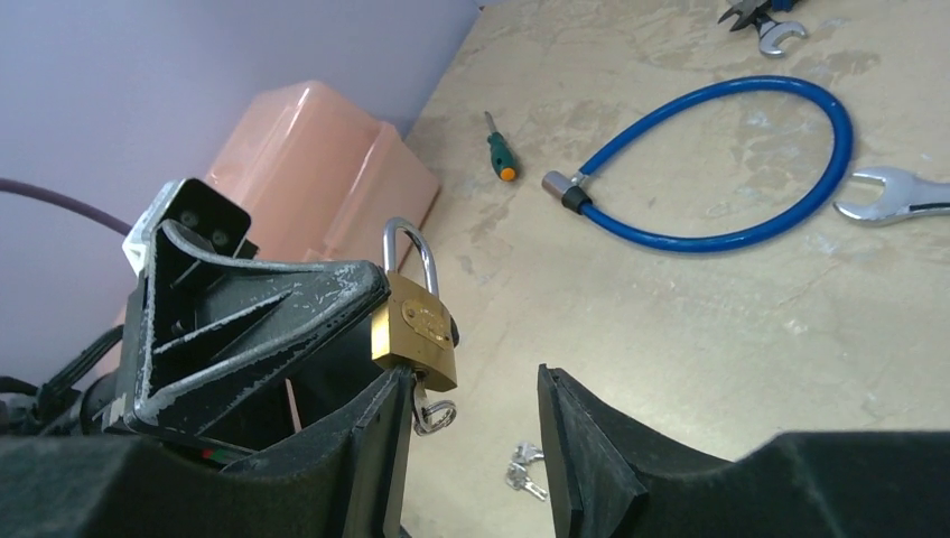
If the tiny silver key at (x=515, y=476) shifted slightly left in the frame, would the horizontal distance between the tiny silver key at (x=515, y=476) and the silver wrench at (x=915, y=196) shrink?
no
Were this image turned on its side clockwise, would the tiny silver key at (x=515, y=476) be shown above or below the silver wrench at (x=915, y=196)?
above
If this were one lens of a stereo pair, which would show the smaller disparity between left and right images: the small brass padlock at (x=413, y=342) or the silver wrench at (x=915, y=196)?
the silver wrench
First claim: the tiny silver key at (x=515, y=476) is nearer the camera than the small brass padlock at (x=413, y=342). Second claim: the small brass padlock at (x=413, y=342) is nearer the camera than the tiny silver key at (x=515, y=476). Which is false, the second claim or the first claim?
the first claim
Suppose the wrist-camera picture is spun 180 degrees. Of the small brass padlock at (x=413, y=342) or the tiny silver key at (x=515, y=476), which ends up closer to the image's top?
the tiny silver key
